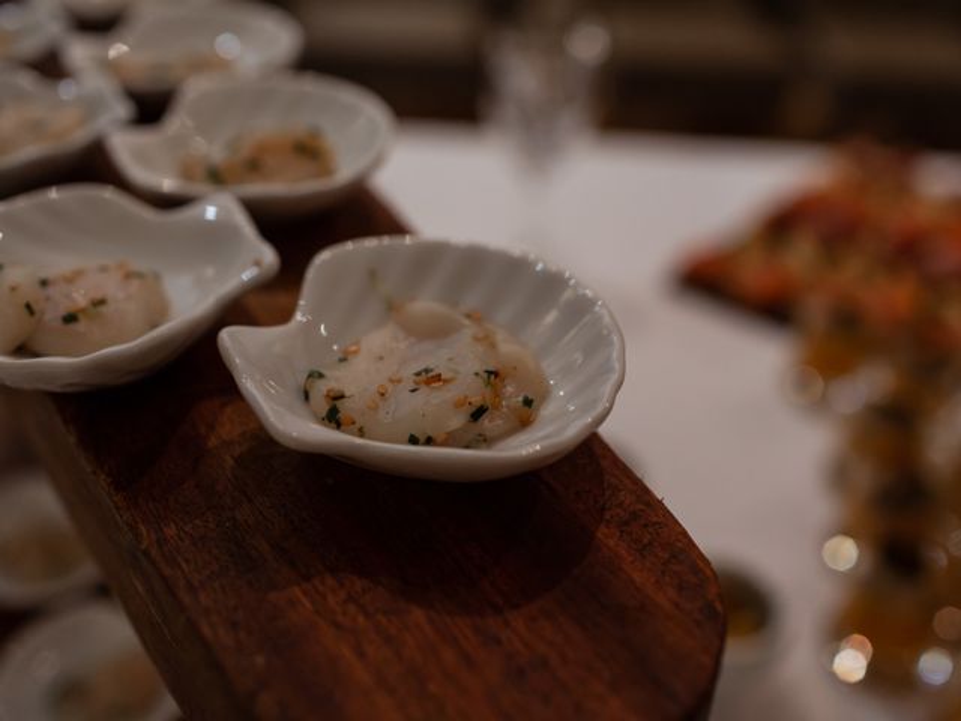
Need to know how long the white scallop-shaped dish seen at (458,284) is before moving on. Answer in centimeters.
approximately 10.6 cm
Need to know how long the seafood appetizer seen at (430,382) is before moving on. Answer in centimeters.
approximately 6.1 cm
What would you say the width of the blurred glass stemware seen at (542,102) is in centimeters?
approximately 6.8 cm
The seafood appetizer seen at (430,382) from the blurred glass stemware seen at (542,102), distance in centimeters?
approximately 59.9 cm
